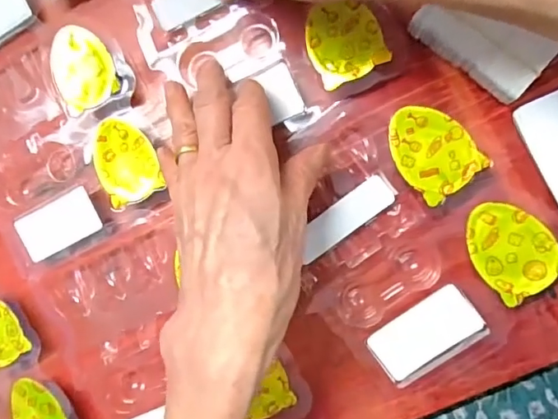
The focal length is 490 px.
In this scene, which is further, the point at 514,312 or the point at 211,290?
the point at 514,312

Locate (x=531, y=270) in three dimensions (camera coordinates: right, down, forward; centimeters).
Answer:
(12.9, 3.2, 26.0)

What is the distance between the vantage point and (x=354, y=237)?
28.6 centimetres

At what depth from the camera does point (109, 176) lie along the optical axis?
0.296 m

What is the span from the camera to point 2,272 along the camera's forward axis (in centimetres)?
31.5

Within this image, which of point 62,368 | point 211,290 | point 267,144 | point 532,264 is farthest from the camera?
point 62,368

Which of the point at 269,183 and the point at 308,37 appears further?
the point at 308,37

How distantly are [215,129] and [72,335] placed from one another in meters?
0.173

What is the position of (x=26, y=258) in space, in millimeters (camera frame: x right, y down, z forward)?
(-166, 33, 309)

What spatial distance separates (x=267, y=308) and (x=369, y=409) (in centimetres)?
13.3

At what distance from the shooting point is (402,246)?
282mm

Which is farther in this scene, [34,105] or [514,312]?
[34,105]

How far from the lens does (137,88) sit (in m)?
0.303

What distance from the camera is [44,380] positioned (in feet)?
0.984

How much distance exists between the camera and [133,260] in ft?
1.017

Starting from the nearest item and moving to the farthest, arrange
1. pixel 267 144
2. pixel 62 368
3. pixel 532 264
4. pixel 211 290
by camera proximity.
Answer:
pixel 211 290 < pixel 267 144 < pixel 532 264 < pixel 62 368

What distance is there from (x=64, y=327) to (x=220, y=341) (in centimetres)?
15.9

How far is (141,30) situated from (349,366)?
0.238 meters

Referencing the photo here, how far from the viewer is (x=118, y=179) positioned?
296 millimetres

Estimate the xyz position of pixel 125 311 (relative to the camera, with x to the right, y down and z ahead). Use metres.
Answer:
(-0.100, 0.066, 0.307)

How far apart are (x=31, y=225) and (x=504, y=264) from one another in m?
0.284

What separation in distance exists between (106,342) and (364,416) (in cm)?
16.8

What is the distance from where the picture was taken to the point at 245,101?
25.0 centimetres
